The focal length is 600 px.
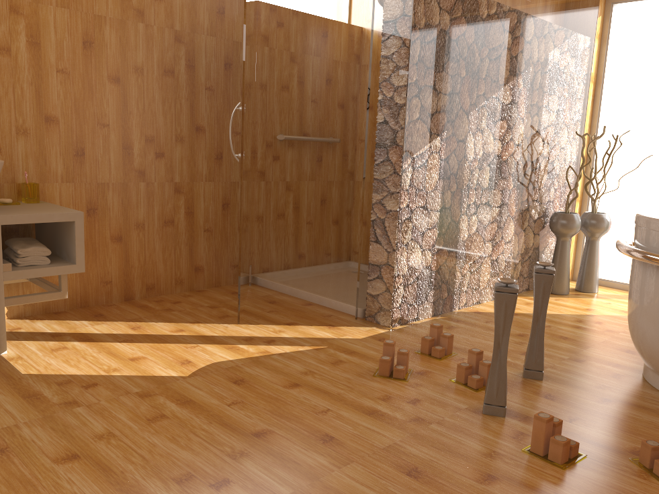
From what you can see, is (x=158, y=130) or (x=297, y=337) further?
(x=158, y=130)

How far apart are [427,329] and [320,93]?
6.19 feet

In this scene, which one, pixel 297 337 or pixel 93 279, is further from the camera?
pixel 93 279

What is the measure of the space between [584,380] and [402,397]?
0.81 m

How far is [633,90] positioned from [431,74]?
1.99m

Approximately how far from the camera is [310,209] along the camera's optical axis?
418 cm

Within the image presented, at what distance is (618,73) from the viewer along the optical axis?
4.14 metres

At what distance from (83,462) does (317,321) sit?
5.21 ft

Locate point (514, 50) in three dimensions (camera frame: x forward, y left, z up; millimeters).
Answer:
(3395, -1055, 1118)

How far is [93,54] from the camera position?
2987 millimetres

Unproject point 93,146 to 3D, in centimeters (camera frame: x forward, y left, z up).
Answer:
(306, 121, 51)

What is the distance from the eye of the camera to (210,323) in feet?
9.74

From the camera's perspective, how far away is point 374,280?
3.04 meters

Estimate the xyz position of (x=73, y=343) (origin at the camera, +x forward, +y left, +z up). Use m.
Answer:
(2.60, 1.12, -0.42)

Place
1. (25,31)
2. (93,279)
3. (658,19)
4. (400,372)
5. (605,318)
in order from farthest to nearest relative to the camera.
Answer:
(658,19)
(605,318)
(93,279)
(25,31)
(400,372)

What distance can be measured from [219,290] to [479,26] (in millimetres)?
2101

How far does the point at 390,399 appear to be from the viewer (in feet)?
7.12

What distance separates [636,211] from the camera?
4129 millimetres

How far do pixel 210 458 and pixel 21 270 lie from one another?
127cm

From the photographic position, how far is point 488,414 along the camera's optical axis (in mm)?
2074

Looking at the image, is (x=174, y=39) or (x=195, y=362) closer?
(x=195, y=362)

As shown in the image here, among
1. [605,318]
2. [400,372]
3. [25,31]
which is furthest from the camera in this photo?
[605,318]

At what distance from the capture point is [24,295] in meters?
2.49
